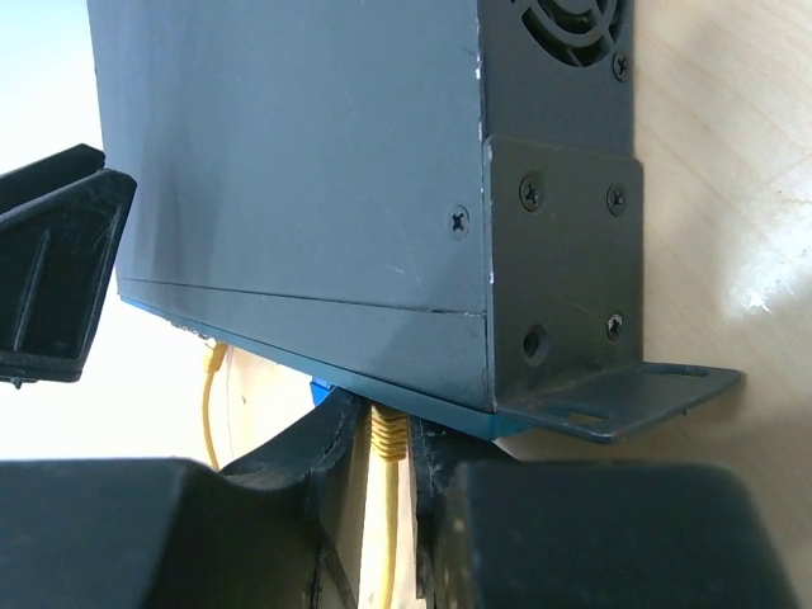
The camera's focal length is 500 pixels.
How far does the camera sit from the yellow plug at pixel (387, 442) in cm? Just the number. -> 14.1
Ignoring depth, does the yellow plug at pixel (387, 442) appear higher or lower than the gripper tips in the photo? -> lower
